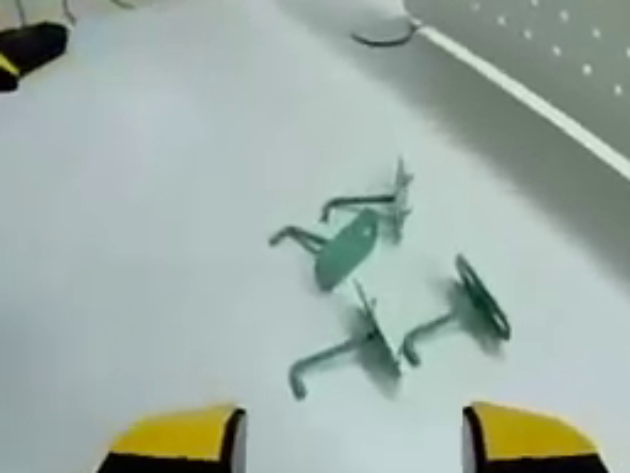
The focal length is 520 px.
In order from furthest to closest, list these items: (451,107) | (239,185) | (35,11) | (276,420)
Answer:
(35,11) → (451,107) → (239,185) → (276,420)

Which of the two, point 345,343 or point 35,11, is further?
point 35,11

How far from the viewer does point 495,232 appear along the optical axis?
0.841ft

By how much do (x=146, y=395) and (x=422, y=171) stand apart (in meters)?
0.189

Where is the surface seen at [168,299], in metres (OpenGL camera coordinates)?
(-0.068, -0.030, -0.233)

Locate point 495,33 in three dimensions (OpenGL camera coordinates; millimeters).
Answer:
(129, 143, -334)

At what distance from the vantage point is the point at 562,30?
0.922ft

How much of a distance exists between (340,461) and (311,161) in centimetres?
17.4

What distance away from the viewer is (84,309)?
0.750 feet

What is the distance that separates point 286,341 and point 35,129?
0.816 ft

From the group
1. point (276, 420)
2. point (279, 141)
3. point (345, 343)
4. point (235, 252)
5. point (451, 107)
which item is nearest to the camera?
point (276, 420)

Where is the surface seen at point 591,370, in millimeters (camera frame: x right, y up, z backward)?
(118, -62, -198)

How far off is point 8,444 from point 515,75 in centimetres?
37.3

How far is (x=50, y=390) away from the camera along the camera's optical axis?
19.9 centimetres

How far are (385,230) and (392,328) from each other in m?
0.058

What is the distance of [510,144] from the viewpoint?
0.305m

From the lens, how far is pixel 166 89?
35.7 cm

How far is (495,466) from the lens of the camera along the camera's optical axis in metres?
0.085

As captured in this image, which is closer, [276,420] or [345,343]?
[276,420]

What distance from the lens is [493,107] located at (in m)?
0.333

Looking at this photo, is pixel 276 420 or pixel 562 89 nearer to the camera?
pixel 276 420

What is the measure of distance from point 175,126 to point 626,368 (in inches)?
11.51

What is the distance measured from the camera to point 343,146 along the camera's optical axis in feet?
1.005
